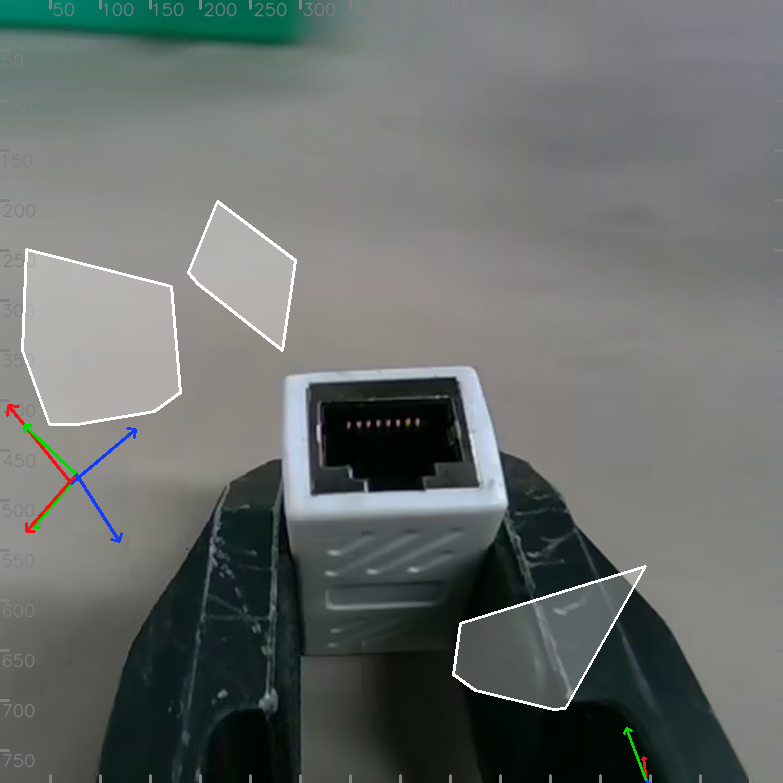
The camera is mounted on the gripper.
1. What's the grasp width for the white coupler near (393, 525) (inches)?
approx. 0.8 inches
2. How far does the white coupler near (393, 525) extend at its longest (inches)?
approx. 1.3 inches
